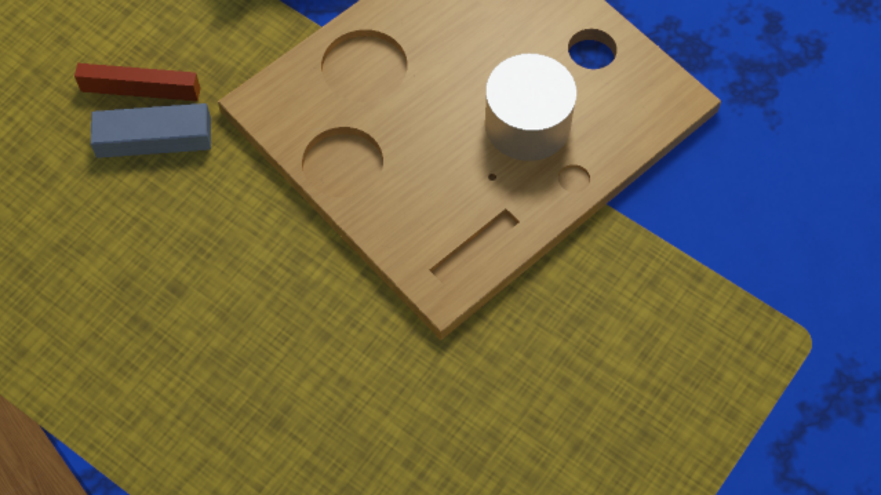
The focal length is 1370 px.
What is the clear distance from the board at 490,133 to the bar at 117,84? 0.6 inches.
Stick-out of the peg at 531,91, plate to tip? 1.3 inches.
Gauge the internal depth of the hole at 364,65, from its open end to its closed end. 0.3 inches.
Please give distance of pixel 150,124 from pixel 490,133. 7.6 inches.
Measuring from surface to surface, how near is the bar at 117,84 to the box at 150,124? 0.5 inches.
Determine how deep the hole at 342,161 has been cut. 0.3 inches.
